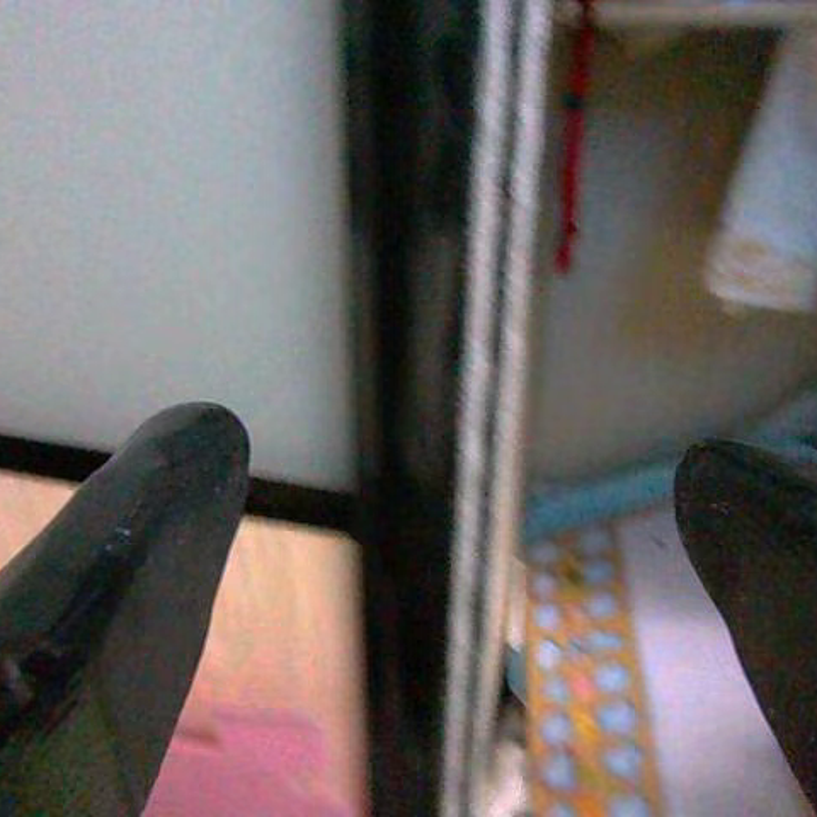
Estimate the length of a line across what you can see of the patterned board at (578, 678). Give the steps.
True span ≈ 11.3 cm
Opposite edges: (527, 686), (638, 670)
Span in pixels = √((638 - 527)² + (686 - 670)²) = 112 px
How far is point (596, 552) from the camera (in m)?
0.775
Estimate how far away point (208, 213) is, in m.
0.249
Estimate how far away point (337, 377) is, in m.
0.265
